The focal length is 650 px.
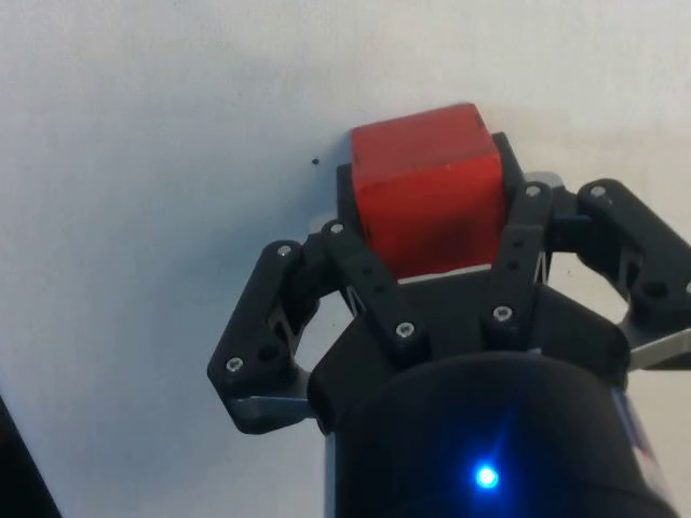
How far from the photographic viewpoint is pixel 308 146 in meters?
0.27

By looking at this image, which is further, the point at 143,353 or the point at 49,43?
the point at 143,353

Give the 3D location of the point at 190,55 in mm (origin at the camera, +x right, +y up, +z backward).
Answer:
(-58, 79, -243)

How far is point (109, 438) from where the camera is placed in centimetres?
35.2

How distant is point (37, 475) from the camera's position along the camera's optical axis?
1.212ft

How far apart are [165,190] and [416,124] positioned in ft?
0.35

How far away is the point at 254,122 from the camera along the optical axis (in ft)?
0.85

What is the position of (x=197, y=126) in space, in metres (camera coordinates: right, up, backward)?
(-0.059, 0.056, -0.259)

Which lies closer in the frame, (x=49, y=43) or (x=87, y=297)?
(x=49, y=43)

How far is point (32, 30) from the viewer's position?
23.6 cm

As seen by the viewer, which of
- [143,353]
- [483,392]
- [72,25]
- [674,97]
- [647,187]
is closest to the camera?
[483,392]

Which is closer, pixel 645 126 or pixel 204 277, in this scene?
pixel 645 126

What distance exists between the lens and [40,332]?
31.0 centimetres

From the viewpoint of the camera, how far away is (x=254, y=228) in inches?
11.24

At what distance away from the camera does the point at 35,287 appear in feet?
0.97

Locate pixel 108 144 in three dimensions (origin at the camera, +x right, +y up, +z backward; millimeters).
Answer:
(-94, 50, -261)

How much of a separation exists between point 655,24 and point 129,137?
0.673ft

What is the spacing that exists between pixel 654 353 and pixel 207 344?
0.726ft

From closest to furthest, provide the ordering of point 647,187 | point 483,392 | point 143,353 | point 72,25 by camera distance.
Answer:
point 483,392, point 72,25, point 647,187, point 143,353

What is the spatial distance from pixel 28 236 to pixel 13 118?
0.05m

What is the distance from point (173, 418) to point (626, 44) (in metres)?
0.27

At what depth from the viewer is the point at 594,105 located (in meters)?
0.26

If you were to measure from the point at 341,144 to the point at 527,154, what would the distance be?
0.254ft
